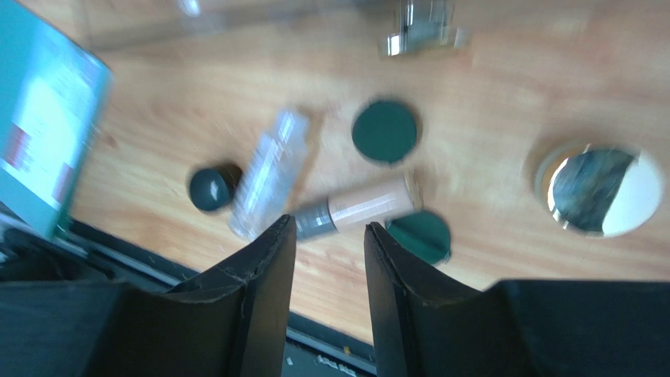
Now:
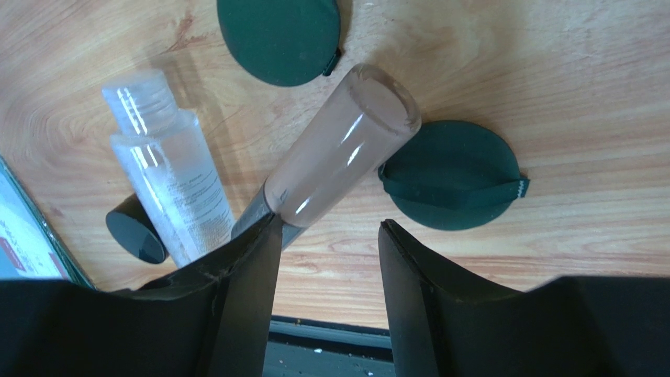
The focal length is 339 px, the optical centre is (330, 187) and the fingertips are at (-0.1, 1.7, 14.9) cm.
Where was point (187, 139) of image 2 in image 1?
[299, 156]
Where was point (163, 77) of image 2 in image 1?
[307, 121]
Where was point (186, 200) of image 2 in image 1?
[277, 186]
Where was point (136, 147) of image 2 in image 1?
[278, 147]
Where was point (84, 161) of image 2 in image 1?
[186, 125]
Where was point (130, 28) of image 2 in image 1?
[299, 88]
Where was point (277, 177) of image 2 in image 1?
[341, 198]
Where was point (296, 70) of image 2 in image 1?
[378, 154]
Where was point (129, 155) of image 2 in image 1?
[273, 148]
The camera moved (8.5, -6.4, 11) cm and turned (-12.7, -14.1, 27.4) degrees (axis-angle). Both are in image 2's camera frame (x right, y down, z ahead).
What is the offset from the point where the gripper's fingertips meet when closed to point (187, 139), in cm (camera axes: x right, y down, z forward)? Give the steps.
Match in image 1: (299, 156)
Lens distortion: small
Corrected for the turn = (299, 156) rotated by (12.7, 14.1, -27.4) degrees = (351, 79)
Parallax in x = 351 - 187 = 164 px
Pixels from centre = 351 - 330 = 21 px
Depth = (focal length * move right - pixels from centre * move ahead) / parallax = (339 * 8.5 - 21 * 11) / 164 = (2881.5 - 231) / 164 = 2650.5 / 164 = 16.2 cm
Right of the camera = (x - centre x) * depth / focal length = (187 - 330) * 16.2 / 339 = -6.8 cm
Down from the camera = (y - centre y) * depth / focal length = (139 - 187) * 16.2 / 339 = -2.3 cm
From the fingertips = (right, down, depth) - fingertips = (-6.8, -2.3, 16.2) - (-0.1, 1.7, 14.9) = (-6.7, -4.0, 1.3) cm
Between the fingers? no
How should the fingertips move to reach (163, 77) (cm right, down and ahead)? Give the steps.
Match in image 1: (307, 121)
Lens distortion: small
Corrected for the turn = (307, 121) rotated by (12.7, 14.1, -27.4) degrees = (341, 40)
Parallax in x = 341 - 163 = 178 px
Pixels from centre = 341 - 330 = 11 px
Depth = (focal length * move right - pixels from centre * move ahead) / parallax = (339 * 8.5 - 11 * 11) / 178 = (2881.5 - 121) / 178 = 2760.5 / 178 = 15.5 cm
Right of the camera = (x - centre x) * depth / focal length = (163 - 330) * 15.5 / 339 = -7.6 cm
Down from the camera = (y - centre y) * depth / focal length = (77 - 187) * 15.5 / 339 = -5.0 cm
From the fingertips = (right, down, depth) - fingertips = (-7.6, -5.0, 15.5) - (-0.1, 1.7, 14.9) = (-7.5, -6.7, 0.6) cm
Between the fingers? no
